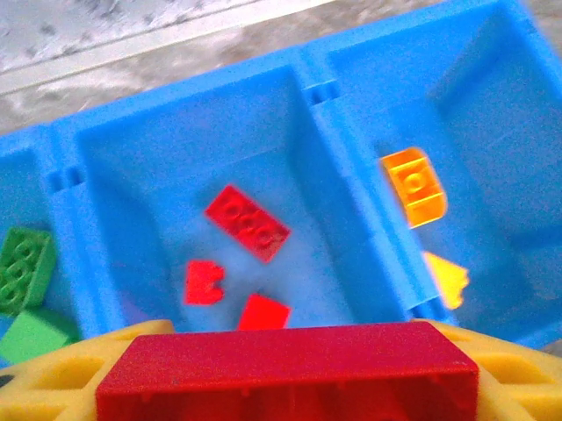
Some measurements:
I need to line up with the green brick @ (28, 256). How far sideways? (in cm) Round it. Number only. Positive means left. 20
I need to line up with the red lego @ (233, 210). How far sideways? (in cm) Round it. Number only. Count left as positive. 4
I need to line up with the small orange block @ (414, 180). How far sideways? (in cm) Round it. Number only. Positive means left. -10
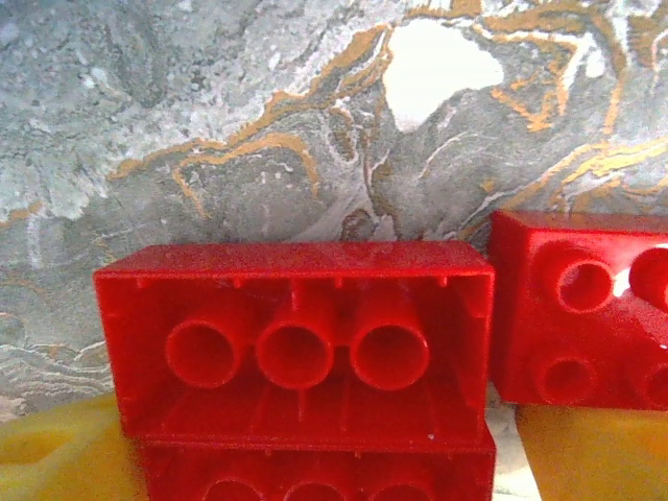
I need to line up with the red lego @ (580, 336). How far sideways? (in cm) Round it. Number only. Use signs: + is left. -4
